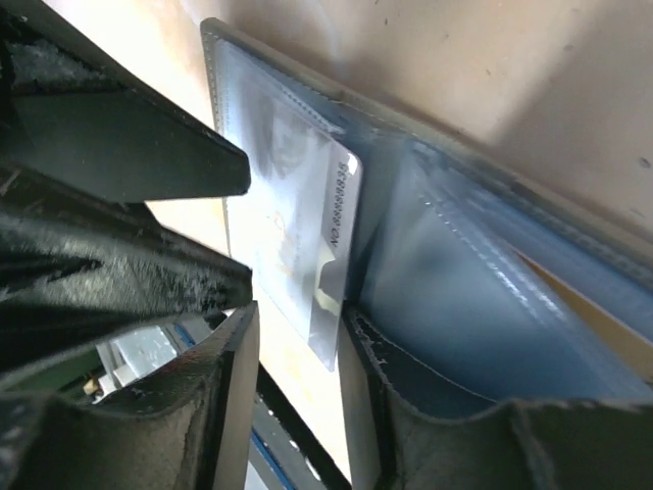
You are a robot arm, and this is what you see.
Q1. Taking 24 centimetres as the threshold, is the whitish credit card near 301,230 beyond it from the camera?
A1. No

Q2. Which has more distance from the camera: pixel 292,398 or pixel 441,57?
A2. Pixel 292,398 is further away.

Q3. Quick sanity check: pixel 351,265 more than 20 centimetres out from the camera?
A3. No

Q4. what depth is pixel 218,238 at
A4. 21.0 centimetres from the camera.

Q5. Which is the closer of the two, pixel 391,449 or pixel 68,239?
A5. pixel 391,449

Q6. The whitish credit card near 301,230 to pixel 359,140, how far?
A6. Looks like 3.9 centimetres.

